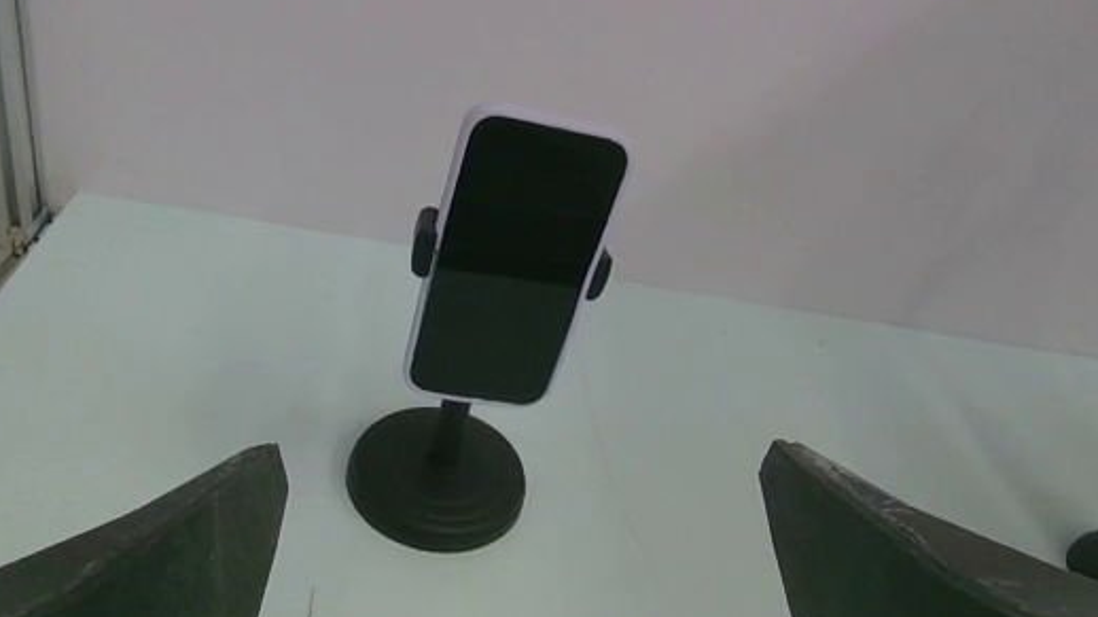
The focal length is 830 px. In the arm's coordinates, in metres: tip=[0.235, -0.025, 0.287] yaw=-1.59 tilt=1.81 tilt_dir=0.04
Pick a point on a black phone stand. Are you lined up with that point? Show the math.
Black phone stand: at (431, 476)
Going straight down, the gripper lands: below the picture
Error right in the picture ~ 0.001 m
Error up in the picture ~ 0.252 m
Picture right, in the arm's axes = (cos(yaw), sin(yaw)) = (cos(-1.59), sin(-1.59)) = (-0.019, -1.000)
Picture up, in the arm's axes = (-sin(yaw), cos(yaw)) = (1.000, -0.019)
Move = error right * picture right + error up * picture up = 0.001 * (-0.019, -1.000) + 0.252 * (1.000, -0.019) = (0.252, -0.006) m
New position = tip + move = (0.235, -0.025) + (0.252, -0.006) = (0.487, -0.031) m
Length of the move = sqrt(0.252**2 + (-0.006)**2) = 0.252 m
Lined up (within 0.02 m)? 0.252 >= 0.02, so no
